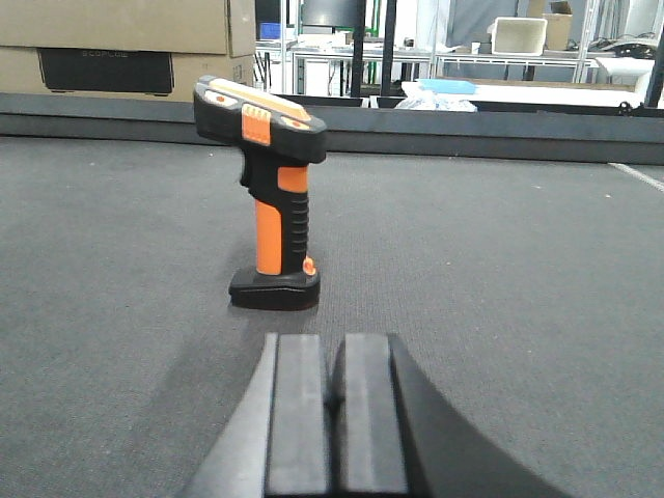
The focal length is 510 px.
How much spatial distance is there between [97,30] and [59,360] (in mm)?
752

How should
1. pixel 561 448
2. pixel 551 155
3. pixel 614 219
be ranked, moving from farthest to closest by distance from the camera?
pixel 551 155, pixel 614 219, pixel 561 448

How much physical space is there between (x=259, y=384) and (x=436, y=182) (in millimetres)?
706

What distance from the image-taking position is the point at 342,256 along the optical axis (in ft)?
1.73

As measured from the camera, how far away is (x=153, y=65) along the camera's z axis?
943mm

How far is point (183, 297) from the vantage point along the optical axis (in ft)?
1.46

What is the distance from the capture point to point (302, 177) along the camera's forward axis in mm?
402

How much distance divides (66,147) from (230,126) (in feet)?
2.21

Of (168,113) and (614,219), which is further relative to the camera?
(168,113)

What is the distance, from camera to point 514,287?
0.47 m

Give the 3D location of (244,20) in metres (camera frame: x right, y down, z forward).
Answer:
(-0.174, -0.405, 0.981)

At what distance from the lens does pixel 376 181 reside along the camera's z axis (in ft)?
2.54

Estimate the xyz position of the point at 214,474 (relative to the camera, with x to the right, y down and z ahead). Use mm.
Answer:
(-18, 36, 75)

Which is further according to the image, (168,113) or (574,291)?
(168,113)

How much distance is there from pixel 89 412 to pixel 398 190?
0.52 m

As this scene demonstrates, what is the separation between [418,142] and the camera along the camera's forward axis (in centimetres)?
92.7

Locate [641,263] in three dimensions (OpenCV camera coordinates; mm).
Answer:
(313, 32, 529)

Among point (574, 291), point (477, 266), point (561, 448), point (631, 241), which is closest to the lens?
point (561, 448)

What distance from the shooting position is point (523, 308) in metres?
0.44

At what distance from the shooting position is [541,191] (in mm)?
745

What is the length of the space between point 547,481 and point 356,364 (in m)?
0.23

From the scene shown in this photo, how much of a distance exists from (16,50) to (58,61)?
7.6 cm

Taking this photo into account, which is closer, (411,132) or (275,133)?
(275,133)
